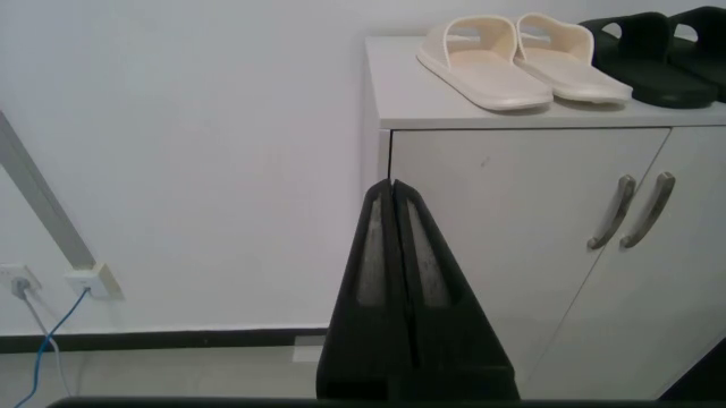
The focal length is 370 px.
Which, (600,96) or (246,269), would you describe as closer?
(600,96)

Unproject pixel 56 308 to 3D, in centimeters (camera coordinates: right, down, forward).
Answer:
(-59.1, 19.1, 71.9)

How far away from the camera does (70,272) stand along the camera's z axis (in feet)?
2.09

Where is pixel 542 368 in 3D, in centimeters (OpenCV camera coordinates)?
(24.1, 21.1, 49.3)

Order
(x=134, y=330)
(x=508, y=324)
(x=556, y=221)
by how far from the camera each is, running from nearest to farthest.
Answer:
(x=556, y=221) < (x=508, y=324) < (x=134, y=330)

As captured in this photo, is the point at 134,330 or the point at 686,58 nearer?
the point at 686,58

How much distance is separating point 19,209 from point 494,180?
68.8 cm

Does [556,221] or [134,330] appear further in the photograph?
[134,330]

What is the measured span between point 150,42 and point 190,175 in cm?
18.5

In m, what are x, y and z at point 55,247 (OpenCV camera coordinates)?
(-0.512, 0.062, 0.620)

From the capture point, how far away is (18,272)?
653mm

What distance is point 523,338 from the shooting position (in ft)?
1.44

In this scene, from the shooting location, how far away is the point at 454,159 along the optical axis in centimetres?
27.7

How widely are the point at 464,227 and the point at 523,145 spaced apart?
0.272ft

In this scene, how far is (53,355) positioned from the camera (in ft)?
2.56

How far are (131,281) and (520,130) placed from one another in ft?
2.30

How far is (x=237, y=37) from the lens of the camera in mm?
447

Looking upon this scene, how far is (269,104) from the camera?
0.49 metres

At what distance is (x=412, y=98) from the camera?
0.28 m

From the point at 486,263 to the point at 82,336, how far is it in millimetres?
828

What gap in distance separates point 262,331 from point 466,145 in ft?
2.15

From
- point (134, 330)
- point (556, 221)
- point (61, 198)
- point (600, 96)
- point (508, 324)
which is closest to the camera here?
point (600, 96)

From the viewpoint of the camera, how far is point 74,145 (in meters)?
0.52
